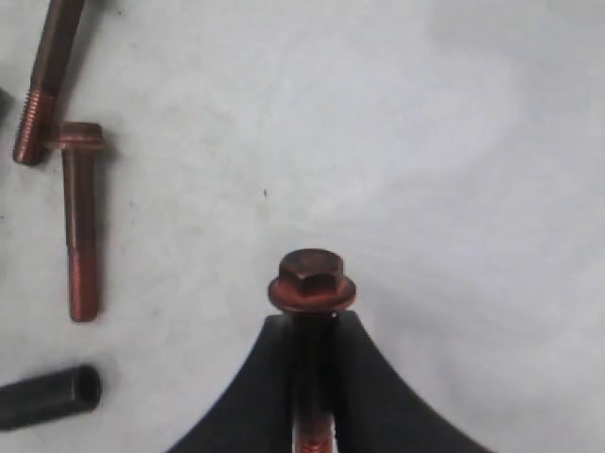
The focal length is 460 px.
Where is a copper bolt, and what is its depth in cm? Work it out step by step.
Position in the image: (78, 141)
Endpoints: (69, 286), (76, 123)
Size in pixels = sqrt((76 - 69)^2 + (286 - 123)^2) = 163 px
Real size ≈ 6.4 cm
Distance = focal length * real size / size in pixels = 460 * 6.4 / 163 = 18.1 cm
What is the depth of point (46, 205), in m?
0.19
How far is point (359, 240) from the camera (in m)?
0.18
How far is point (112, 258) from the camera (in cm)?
18.7
